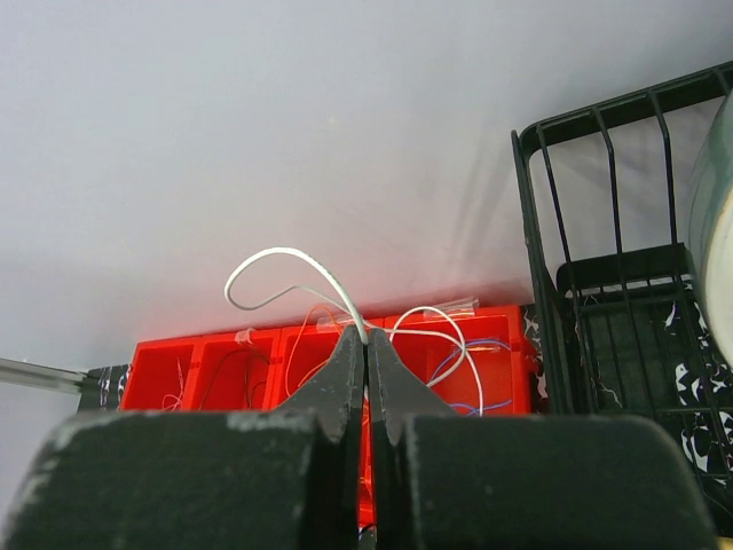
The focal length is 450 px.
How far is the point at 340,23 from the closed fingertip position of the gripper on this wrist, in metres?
0.123

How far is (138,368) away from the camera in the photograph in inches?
22.16

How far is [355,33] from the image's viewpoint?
0.588ft

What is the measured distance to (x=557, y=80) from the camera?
0.648 feet

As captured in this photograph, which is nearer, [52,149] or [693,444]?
[52,149]

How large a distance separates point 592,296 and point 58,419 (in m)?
0.841

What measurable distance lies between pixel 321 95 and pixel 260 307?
0.931ft

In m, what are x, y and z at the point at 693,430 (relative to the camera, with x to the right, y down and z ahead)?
(0.243, 0.113, 0.334)

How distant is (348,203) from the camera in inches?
11.33

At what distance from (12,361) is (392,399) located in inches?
32.65

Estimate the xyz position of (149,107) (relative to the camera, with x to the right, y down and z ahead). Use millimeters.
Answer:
(-107, -84, 215)

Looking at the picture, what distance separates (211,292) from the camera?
0.421 m

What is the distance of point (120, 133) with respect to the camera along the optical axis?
0.761 feet

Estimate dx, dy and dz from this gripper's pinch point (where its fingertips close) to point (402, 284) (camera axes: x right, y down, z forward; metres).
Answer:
(0.030, -0.015, 0.249)

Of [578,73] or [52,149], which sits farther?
[52,149]

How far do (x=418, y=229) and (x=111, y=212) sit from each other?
0.209m

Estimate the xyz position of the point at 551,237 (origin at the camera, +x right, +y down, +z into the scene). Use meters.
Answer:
(0.130, -0.030, 0.323)

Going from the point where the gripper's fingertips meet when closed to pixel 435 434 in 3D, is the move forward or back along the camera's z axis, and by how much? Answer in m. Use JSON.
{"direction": "back", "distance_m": 0.116}

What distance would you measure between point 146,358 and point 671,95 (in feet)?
1.942

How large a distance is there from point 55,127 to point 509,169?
0.243m

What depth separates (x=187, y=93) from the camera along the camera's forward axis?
0.681ft

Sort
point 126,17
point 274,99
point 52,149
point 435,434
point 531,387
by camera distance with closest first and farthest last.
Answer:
point 435,434 < point 126,17 < point 274,99 < point 52,149 < point 531,387

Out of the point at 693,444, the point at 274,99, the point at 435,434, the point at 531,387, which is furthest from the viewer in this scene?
the point at 531,387

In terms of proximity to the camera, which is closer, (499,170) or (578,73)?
(578,73)

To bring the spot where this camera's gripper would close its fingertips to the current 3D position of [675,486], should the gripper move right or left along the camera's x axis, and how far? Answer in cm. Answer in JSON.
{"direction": "right", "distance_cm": 2.3}

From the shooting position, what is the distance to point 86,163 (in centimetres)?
25.5

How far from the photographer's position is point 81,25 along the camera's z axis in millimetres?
178
